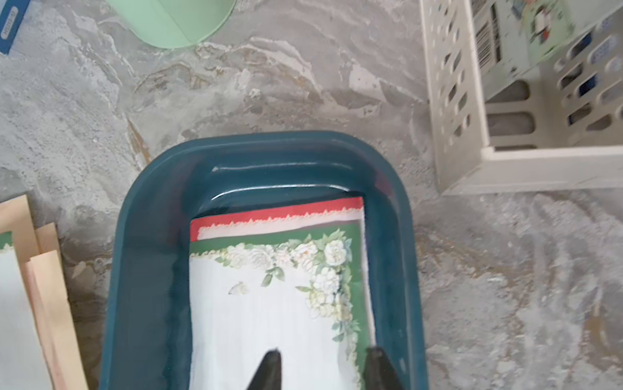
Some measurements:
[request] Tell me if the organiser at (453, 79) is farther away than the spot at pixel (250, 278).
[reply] No.
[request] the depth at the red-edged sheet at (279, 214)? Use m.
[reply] 0.250 meters.
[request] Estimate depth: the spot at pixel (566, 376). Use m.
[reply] 0.221 meters.
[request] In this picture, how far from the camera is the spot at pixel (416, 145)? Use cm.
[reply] 25.7 centimeters.
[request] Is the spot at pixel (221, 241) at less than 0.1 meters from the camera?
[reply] No.
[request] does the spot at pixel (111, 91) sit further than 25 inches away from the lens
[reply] No.
